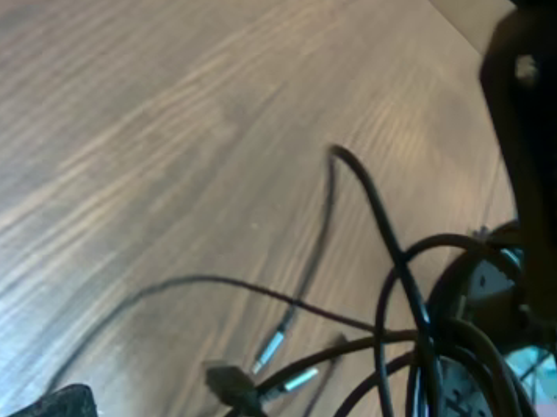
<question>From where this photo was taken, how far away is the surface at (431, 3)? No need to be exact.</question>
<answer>approximately 34 in</answer>
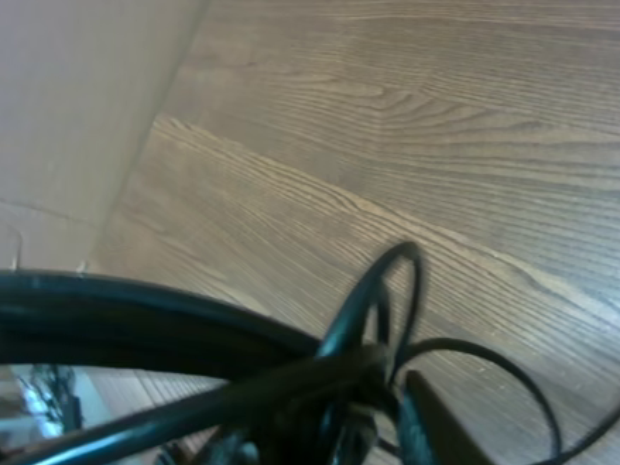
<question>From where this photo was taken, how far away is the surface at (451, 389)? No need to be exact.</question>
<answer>approximately 15 in</answer>
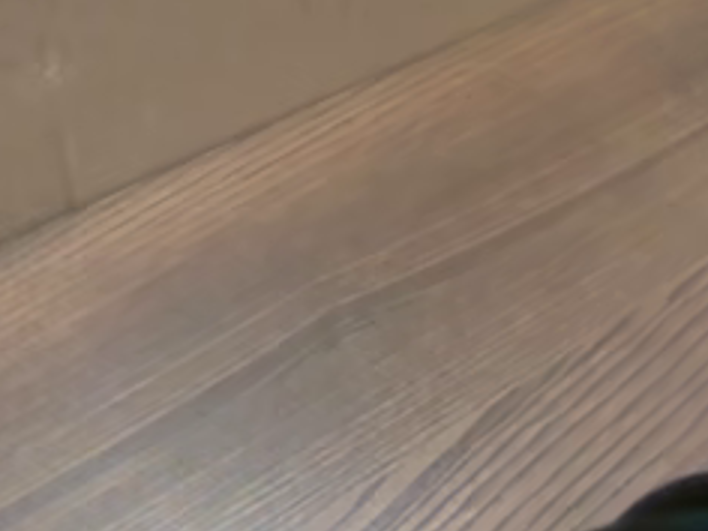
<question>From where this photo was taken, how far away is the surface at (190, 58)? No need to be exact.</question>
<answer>approximately 23 in</answer>
